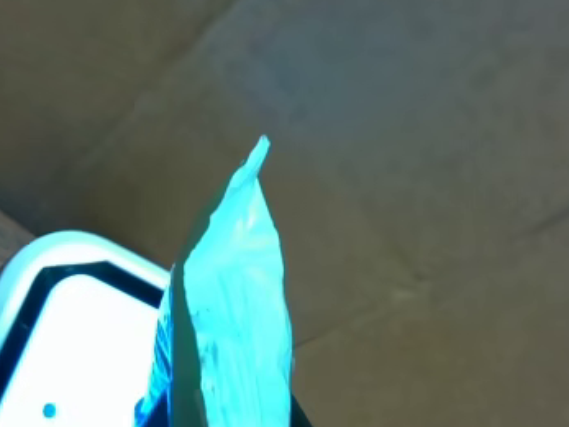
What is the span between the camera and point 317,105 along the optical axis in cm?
19.6

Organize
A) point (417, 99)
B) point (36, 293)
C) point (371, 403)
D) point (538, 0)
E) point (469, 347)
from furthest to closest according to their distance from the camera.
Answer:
1. point (371, 403)
2. point (469, 347)
3. point (417, 99)
4. point (538, 0)
5. point (36, 293)

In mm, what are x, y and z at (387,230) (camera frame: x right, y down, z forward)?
(42, 7, 226)

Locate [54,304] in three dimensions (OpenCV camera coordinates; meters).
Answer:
(-0.063, 0.025, 0.141)

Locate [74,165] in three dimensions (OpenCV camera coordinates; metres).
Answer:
(-0.092, -0.021, 0.225)

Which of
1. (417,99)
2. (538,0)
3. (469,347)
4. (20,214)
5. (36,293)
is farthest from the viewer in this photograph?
(469,347)

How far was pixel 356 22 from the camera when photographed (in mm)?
176

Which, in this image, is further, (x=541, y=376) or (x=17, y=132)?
(x=541, y=376)

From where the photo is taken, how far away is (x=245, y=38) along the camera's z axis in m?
0.184

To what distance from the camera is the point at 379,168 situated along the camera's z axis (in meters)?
0.208

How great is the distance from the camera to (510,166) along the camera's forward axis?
0.660 feet

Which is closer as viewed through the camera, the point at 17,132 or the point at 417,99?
the point at 417,99

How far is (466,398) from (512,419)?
0.030 m

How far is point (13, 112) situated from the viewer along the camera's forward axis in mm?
213

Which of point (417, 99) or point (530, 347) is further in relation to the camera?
point (530, 347)

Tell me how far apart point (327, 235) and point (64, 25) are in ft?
0.436

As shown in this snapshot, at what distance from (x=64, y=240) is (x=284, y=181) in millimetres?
97

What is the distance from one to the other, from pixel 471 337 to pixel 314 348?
0.249 ft

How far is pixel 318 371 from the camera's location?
28.7 cm

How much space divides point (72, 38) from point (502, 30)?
0.482 ft

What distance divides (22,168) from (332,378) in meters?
0.189

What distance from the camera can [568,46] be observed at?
0.569ft

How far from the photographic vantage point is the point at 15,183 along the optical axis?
0.765ft
